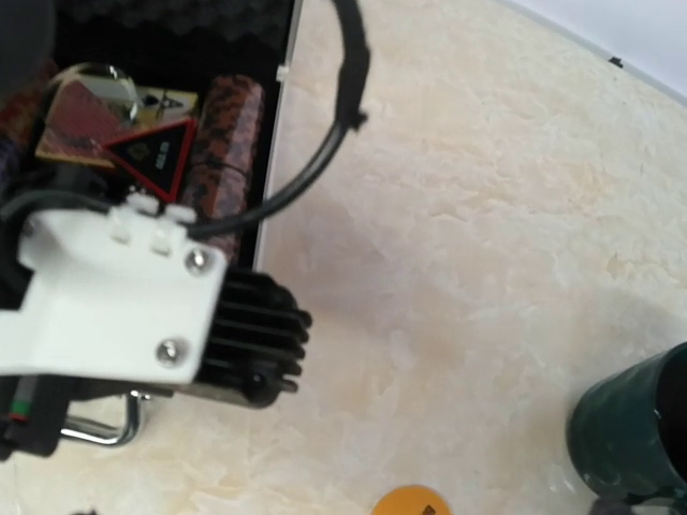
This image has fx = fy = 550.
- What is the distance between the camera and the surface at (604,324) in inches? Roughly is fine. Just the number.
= 14
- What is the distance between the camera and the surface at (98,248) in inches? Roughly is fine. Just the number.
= 6
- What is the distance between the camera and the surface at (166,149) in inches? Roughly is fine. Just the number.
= 12
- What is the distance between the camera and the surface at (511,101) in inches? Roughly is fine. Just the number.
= 17
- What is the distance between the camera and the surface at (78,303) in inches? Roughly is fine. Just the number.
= 5
